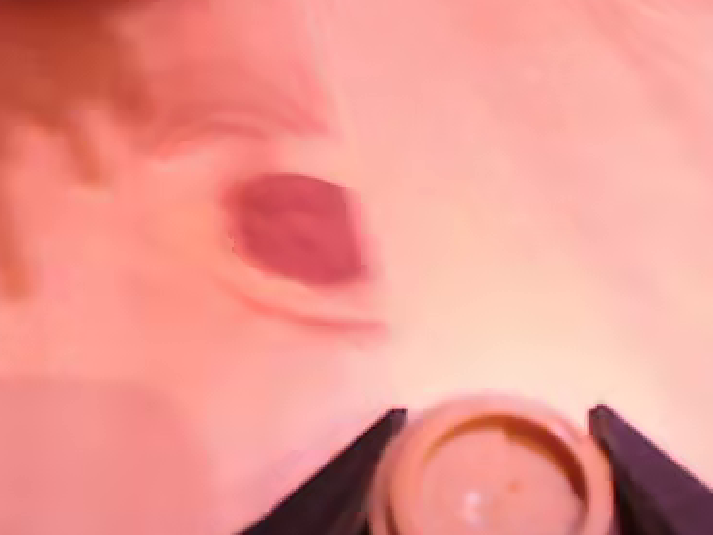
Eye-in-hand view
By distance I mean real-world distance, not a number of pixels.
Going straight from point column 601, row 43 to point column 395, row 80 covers 61 mm.
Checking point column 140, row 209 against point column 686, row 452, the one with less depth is point column 686, row 452.
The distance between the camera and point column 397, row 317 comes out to 159 mm.
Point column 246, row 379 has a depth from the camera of 149 mm.
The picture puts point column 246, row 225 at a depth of 176 mm.
